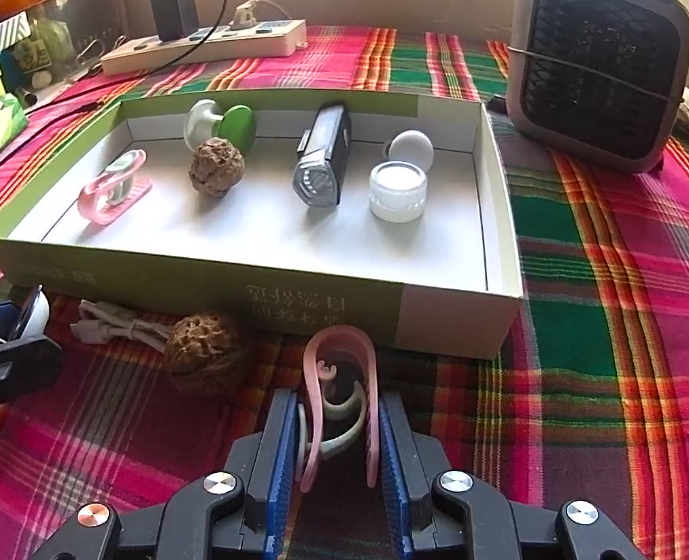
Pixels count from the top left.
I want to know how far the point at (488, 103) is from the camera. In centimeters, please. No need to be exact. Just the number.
29
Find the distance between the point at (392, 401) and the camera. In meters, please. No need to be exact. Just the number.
0.11
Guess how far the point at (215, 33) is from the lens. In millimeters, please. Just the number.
401
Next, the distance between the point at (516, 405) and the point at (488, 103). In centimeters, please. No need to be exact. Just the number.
25
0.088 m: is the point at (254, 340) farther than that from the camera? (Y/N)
Y
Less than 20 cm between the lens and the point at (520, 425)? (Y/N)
Y
